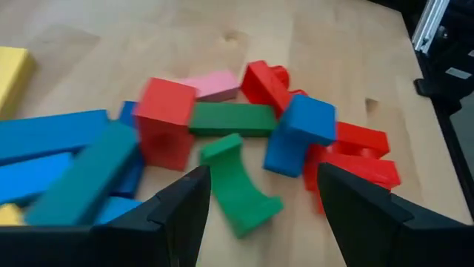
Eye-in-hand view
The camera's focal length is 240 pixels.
If a tool sweeps the yellow bar located at [17, 62] rightward in the camera image, does the yellow bar located at [17, 62] get closer to the green arch block located at [249, 208]? Yes
Would a gripper moving from the green bar located at [221, 119] to the yellow bar located at [17, 62] need to go rightward in the frame? No
In pixel coordinates with the origin at the top-left and y increasing downward, which has the smaller y value: the yellow bar located at [17, 62] or the green bar located at [221, 119]? The yellow bar
